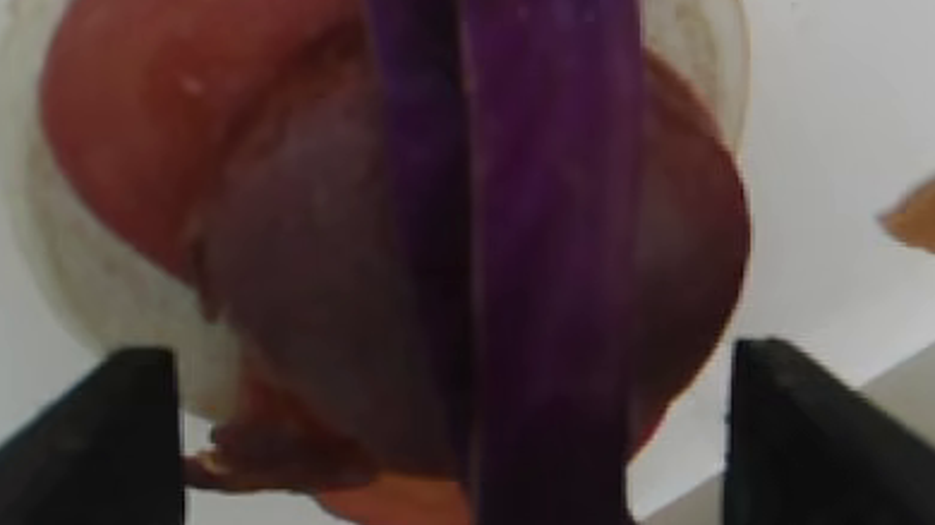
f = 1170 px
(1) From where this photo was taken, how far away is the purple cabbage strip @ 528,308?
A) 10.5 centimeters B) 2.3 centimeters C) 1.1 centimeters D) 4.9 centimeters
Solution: A)
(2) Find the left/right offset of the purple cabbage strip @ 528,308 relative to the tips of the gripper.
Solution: right: 0.6 centimeters
